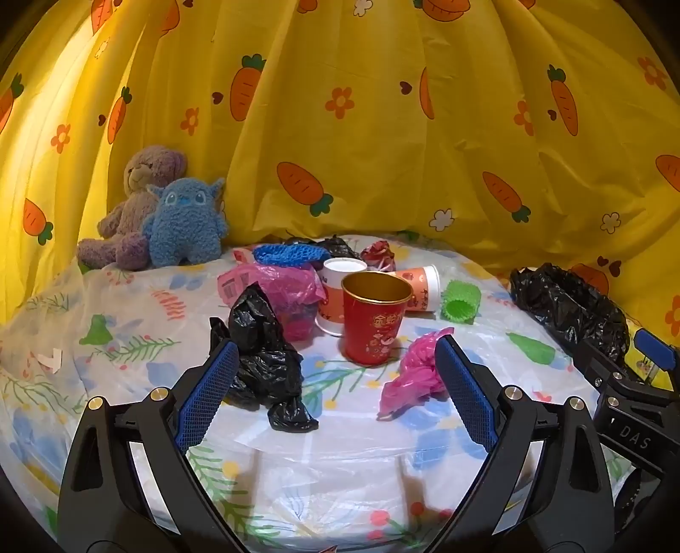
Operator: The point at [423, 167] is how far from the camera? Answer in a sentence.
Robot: The point at [423, 167] is at a depth of 20 in.
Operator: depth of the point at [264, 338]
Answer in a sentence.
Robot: In this image, the depth of the point at [264, 338] is roughly 8 in.
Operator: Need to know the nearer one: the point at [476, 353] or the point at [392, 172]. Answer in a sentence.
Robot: Comparing how far the point at [476, 353] and the point at [392, 172] are from the camera, the nearer is the point at [476, 353].
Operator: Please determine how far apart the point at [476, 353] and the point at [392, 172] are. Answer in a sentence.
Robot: distance from the point at [476, 353] to the point at [392, 172] is roughly 16 in
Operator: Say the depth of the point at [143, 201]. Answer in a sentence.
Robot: The depth of the point at [143, 201] is 20 in.
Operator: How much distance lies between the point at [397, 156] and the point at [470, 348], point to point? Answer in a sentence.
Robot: Measured point to point, the point at [397, 156] and the point at [470, 348] are 16 in apart.
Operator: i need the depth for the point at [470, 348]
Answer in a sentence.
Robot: Measured from the camera, the point at [470, 348] is 11 in away.
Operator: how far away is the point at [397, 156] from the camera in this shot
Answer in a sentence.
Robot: The point at [397, 156] is at a depth of 20 in.
